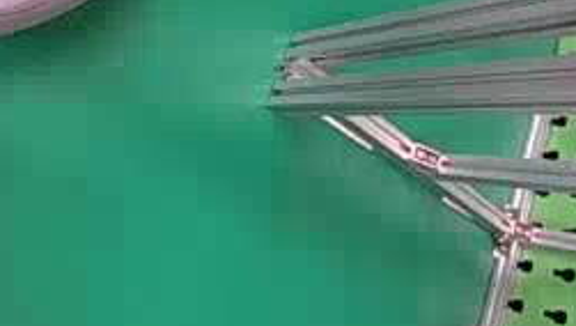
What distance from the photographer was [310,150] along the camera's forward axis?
15.60 inches

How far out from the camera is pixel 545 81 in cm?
21.5

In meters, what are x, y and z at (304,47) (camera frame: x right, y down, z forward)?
(0.012, -0.084, 0.359)

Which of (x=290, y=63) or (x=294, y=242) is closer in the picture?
(x=290, y=63)

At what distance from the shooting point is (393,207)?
0.47m

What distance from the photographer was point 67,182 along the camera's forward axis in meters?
0.28

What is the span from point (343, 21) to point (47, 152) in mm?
250

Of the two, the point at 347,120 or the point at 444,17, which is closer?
the point at 444,17

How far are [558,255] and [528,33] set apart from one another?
425 millimetres

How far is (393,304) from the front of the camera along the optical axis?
477mm

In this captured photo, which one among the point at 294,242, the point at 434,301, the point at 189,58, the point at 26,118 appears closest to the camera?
the point at 26,118

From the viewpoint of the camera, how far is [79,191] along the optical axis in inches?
11.28

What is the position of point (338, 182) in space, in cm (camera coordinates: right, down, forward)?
(4.3, 1.6, 41.8)

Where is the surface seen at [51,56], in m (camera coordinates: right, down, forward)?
(-0.126, -0.057, 0.273)

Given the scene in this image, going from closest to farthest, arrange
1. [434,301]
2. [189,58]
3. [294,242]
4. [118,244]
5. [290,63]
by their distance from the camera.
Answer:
[118,244]
[189,58]
[290,63]
[294,242]
[434,301]

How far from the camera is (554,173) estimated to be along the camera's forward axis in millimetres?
369

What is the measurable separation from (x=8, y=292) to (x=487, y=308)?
0.52 metres

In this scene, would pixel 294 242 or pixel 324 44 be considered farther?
pixel 294 242

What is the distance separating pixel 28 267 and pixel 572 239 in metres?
0.54

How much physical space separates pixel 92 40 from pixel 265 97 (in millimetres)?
124

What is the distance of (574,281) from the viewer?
1.781 feet

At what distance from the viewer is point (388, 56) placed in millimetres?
310

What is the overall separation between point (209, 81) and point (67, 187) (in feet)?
0.36
